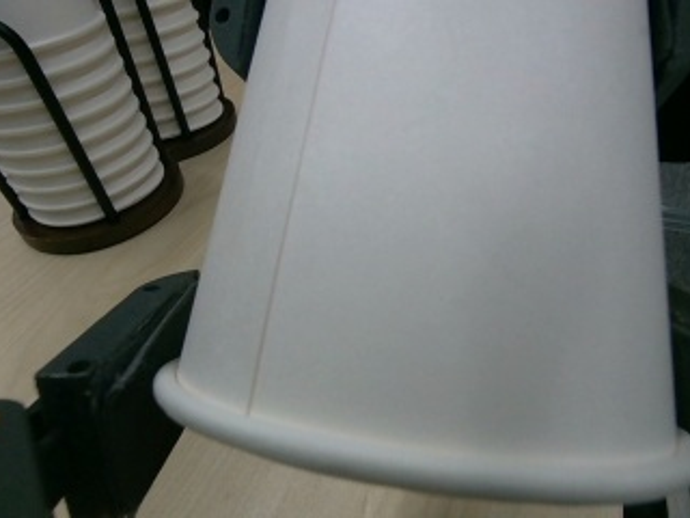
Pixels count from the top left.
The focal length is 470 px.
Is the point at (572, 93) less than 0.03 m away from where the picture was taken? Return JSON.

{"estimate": false}

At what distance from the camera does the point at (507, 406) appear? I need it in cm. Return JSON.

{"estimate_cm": 5.2}

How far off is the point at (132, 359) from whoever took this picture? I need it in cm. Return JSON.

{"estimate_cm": 7.1}

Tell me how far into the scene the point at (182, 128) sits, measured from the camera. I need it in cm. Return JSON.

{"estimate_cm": 30.9}

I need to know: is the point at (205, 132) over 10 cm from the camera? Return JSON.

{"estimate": true}

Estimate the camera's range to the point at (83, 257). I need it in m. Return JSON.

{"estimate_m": 0.258}

